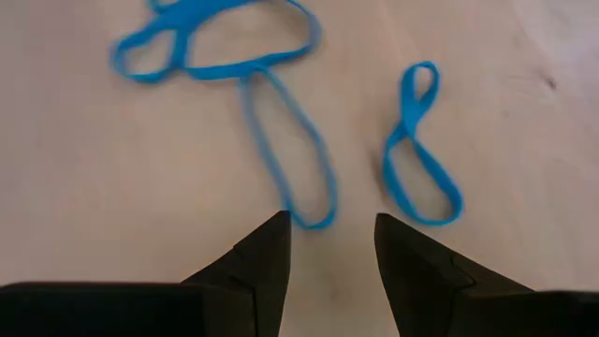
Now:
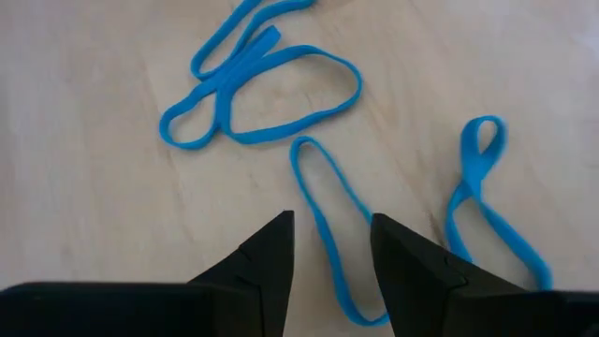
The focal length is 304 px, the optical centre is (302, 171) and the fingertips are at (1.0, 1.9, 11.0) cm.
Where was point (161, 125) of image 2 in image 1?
[115, 54]
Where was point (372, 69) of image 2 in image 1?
[326, 17]
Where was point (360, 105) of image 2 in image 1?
[315, 51]
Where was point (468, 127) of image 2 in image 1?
[408, 73]
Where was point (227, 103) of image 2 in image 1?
[186, 38]
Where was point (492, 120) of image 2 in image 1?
[430, 67]
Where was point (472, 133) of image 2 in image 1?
[410, 79]
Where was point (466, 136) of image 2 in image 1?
[405, 82]
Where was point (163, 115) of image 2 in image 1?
[117, 44]
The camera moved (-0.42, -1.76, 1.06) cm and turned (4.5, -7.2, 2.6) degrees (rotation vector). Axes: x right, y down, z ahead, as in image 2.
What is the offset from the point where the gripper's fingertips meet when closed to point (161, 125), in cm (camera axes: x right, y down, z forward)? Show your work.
Same point in image 1: (115, 54)
Lens distortion: small
Without the rotation = (115, 54) rotated by (-4.5, 7.2, -2.6) degrees = (164, 94)
Disparity in y = 94 - 125 = -31 px
Pixels from centre = 94 - 171 = -77 px
Depth = (focal length · move down - pixels from centre · move ahead) / disparity = (304 · (-1.76) - (-77) · 1.06) / (-31) = (-535.04 - (-81.62)) / (-31) = -453.42 / (-31) = 14.6 cm
Right of the camera = (x - centre x) · depth / focal length = (161 - 302) · 14.6 / 304 = -6.8 cm
Down from the camera = (y - centre y) · depth / focal length = (125 - 171) · 14.6 / 304 = -2.2 cm
Offset = (right, down, depth) - fingertips = (-6.8, -2.2, 14.6) - (1.0, 1.9, 11.0) = (-7.8, -4.1, 3.6) cm
Would closing now pinch that exact spot? no
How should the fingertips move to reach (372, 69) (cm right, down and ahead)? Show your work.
Same point in image 1: (326, 17)
Lens distortion: small
Without the rotation = (326, 17) rotated by (-4.5, 7.2, -2.6) degrees = (357, 42)
Disparity in y = 42 - 69 = -27 px
Pixels from centre = 42 - 171 = -129 px
Depth = (focal length · move down - pixels from centre · move ahead) / disparity = (304 · (-1.76) - (-129) · 1.06) / (-27) = (-535.04 - (-136.74)) / (-27) = -398.3 / (-27) = 14.8 cm
Right of the camera = (x - centre x) · depth / focal length = (372 - 302) · 14.8 / 304 = 3.4 cm
Down from the camera = (y - centre y) · depth / focal length = (69 - 171) · 14.8 / 304 = -5.0 cm
Offset = (right, down, depth) - fingertips = (3.4, -5.0, 14.8) - (1.0, 1.9, 11.0) = (2.4, -6.9, 3.8) cm
Would closing now pinch that exact spot? no
